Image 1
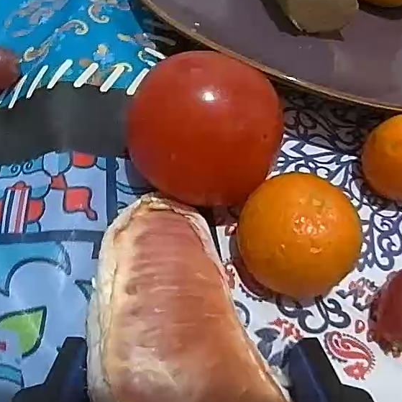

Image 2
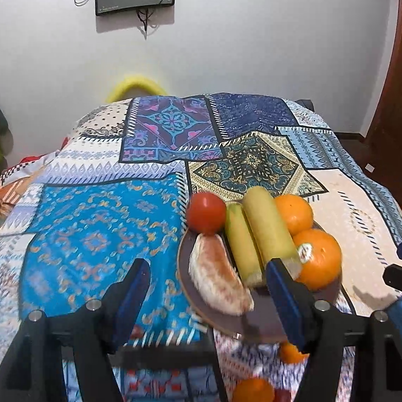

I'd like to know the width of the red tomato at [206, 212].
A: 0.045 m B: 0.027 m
A: 0.045 m

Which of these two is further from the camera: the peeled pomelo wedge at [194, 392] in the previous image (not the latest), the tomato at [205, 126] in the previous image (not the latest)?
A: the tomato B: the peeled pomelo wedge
A: the tomato

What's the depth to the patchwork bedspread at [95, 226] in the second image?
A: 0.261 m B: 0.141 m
A: 0.261 m

